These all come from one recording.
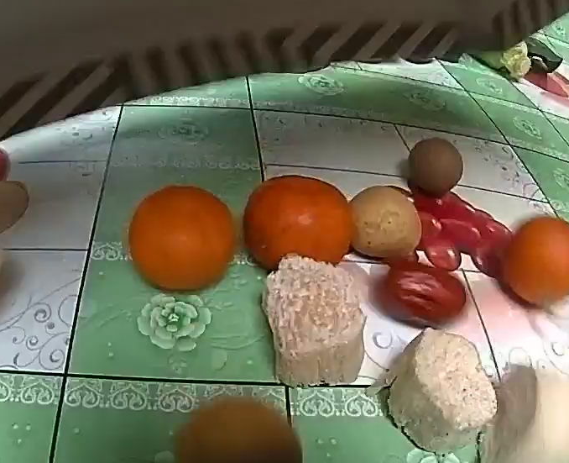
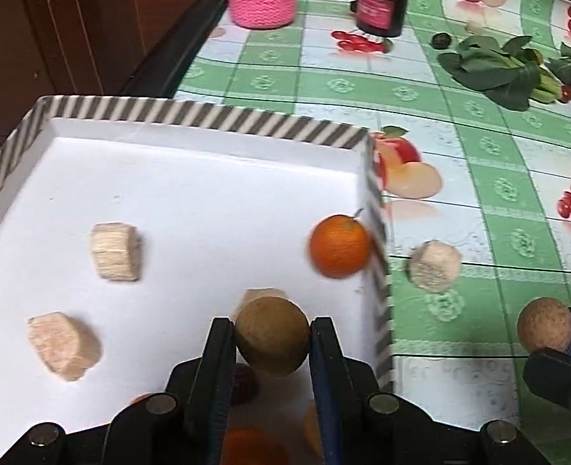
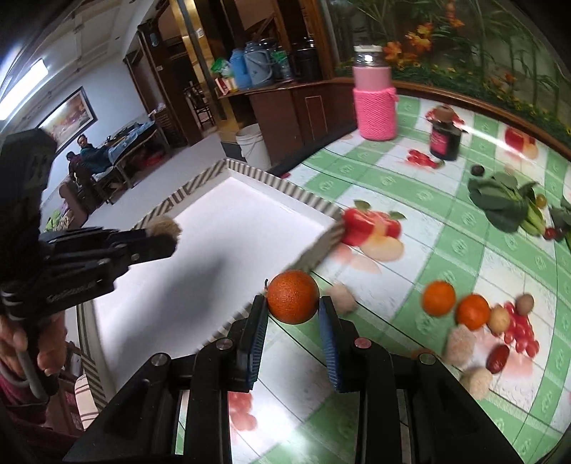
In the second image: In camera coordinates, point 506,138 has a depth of 0.293 m.
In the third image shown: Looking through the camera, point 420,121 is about 0.372 m away.
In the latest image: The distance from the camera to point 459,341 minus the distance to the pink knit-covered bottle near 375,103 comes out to -0.178 m.
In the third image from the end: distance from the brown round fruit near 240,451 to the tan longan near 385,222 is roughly 0.086 m
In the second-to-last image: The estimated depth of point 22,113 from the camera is 1.217 m.
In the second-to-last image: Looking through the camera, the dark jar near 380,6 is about 0.367 m away.
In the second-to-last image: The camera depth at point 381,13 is 0.374 m.
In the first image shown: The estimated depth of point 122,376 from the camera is 0.123 m.
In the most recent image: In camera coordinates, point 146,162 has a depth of 3.112 m.
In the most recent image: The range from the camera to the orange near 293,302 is 0.115 m.
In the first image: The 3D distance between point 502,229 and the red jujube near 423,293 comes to 0.075 m.
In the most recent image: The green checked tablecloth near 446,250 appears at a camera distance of 0.188 m.
